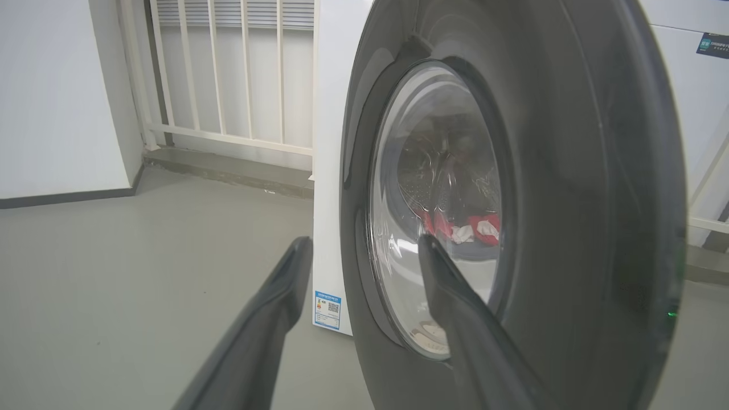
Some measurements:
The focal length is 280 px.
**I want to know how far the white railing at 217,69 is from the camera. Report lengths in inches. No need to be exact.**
about 54 in

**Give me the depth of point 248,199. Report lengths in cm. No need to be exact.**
about 139 cm

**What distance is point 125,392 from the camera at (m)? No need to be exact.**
about 0.52 m

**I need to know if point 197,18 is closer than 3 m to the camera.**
yes

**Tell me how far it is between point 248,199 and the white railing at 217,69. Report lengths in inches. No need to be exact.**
about 27 in

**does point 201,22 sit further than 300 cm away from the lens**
no

